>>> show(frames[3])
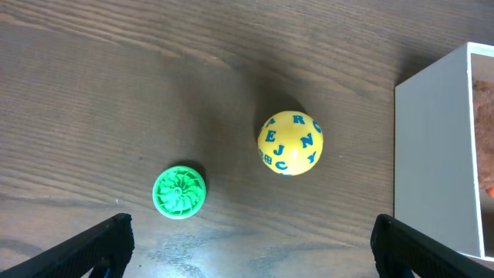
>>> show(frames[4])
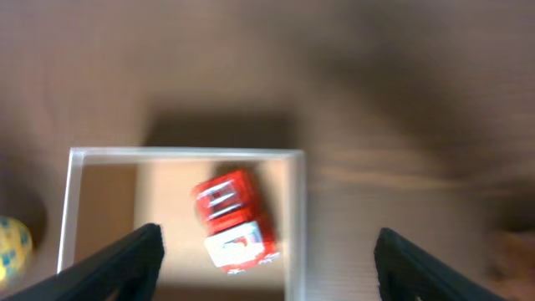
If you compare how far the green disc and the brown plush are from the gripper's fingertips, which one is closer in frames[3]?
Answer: The green disc.
